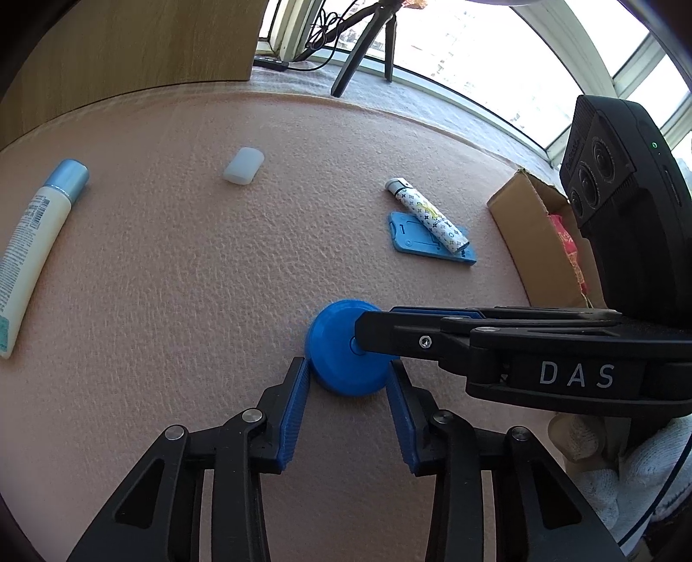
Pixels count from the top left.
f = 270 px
nearest pick (the pink tabletop at (172, 268), the patterned white lighter at (426, 215)): The pink tabletop.
the round blue disc at (341, 368) z distance from camera: 120 mm.
shallower of the flat blue plastic holder at (414, 240) and the small white cap at (244, 165): The small white cap.
closer: the open cardboard box at (532, 241) or the surface at (167, 236): The surface at (167, 236).
real distance the patterned white lighter at (426, 215) to the round blue disc at (341, 368): 135 mm.
depth margin the surface at (446, 117) over the surface at (302, 119): 162 mm.
camera depth of the surface at (451, 407): 151 mm.
range to the surface at (155, 333): 110 mm.
